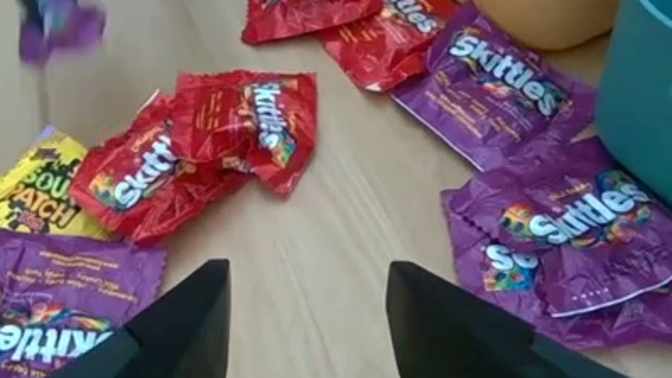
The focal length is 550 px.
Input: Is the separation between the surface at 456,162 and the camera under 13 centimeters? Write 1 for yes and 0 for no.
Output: 0
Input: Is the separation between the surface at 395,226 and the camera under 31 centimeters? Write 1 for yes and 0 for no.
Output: 1
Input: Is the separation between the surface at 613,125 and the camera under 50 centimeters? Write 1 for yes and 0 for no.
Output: 1
